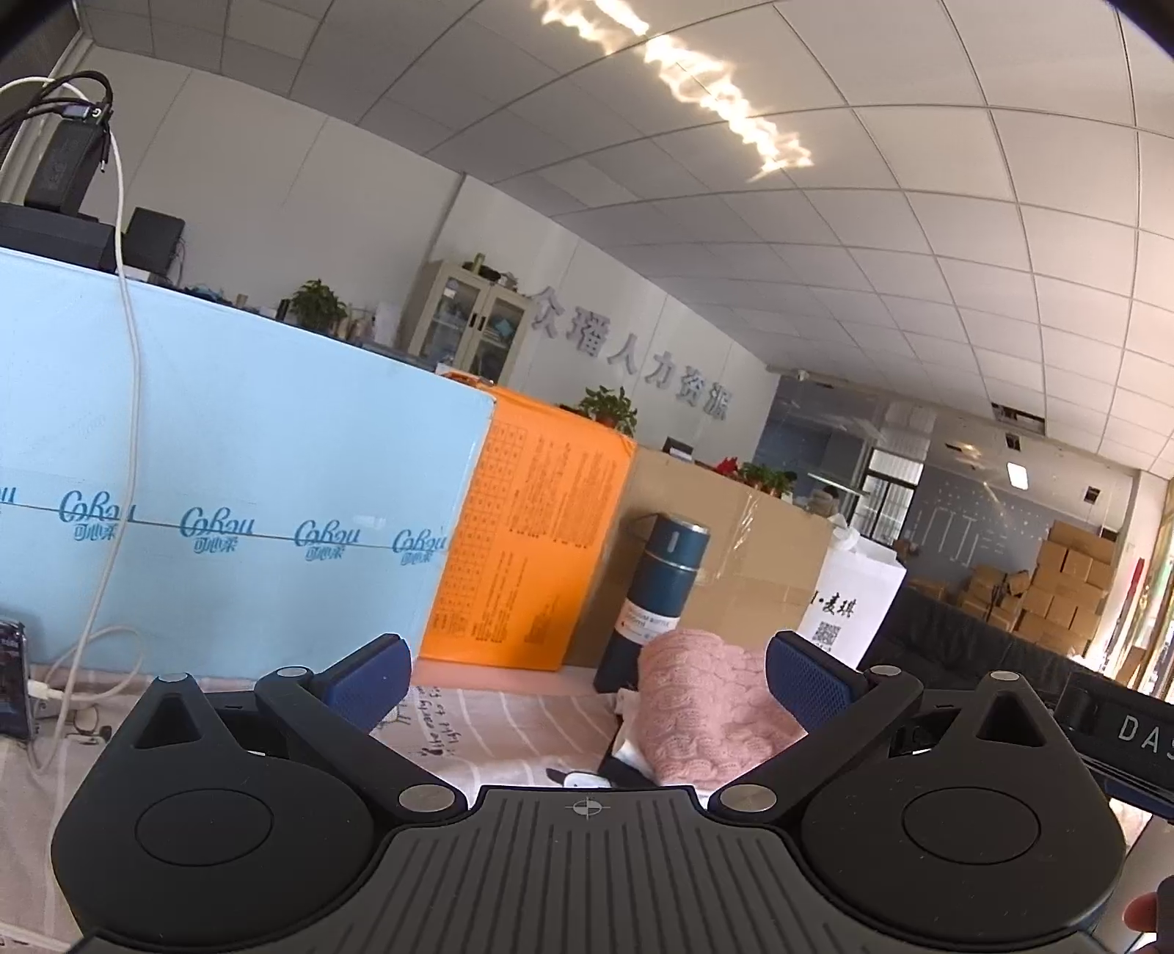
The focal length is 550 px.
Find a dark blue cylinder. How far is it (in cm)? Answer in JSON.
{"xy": [670, 561], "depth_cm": 58.6}
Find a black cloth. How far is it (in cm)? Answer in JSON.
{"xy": [927, 637], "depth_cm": 167.6}
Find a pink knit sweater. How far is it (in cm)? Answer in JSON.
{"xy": [711, 720], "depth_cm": 42.7}
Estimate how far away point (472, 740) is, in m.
0.437
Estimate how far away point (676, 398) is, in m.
5.596
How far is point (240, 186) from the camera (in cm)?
268.6
